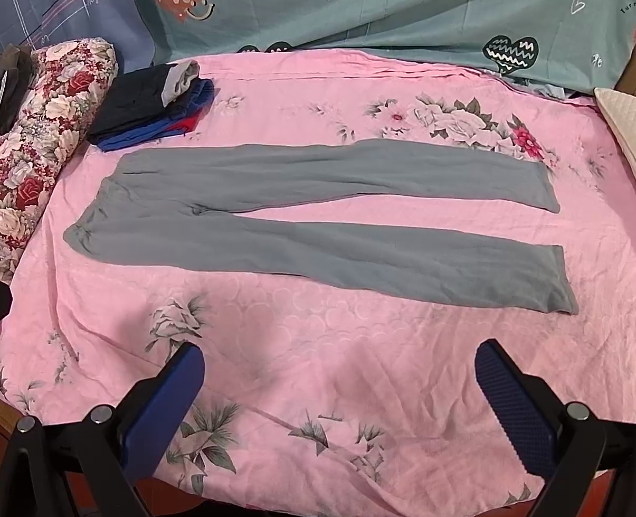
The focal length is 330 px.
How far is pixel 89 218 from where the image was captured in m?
0.430

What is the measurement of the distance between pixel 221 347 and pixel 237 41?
674mm

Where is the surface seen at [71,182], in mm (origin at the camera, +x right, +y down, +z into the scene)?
(-496, -146, 497)

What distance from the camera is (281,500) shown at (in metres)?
0.225

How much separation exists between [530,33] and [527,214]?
0.484m

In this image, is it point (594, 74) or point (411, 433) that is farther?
point (594, 74)

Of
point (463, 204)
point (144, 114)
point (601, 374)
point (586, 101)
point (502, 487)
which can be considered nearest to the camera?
point (502, 487)

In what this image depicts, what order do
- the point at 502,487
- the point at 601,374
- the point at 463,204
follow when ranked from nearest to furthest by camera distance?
1. the point at 502,487
2. the point at 601,374
3. the point at 463,204

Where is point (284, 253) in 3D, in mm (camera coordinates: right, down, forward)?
(-39, -5, 375)

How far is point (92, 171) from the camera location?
1.658 feet

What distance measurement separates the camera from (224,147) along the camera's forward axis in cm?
49.9

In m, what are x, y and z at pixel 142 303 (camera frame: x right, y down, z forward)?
(-0.216, 0.056, 0.356)

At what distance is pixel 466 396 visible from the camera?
272mm

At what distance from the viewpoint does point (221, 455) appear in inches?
9.89

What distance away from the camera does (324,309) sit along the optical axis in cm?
34.1

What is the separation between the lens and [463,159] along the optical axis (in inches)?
17.71

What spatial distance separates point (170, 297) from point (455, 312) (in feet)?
1.072

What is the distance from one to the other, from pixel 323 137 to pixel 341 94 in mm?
128

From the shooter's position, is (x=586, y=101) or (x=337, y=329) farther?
(x=586, y=101)

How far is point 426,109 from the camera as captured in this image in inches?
20.43

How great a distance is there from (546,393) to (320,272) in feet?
0.989

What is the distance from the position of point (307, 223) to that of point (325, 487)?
0.971 ft
